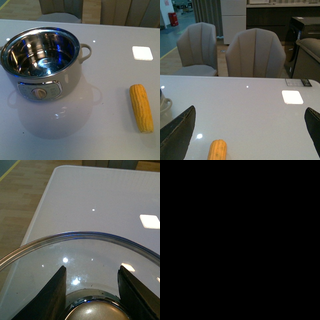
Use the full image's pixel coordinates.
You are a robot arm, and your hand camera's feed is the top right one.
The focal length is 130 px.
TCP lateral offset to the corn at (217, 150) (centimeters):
7 to the left
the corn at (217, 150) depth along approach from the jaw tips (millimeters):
152
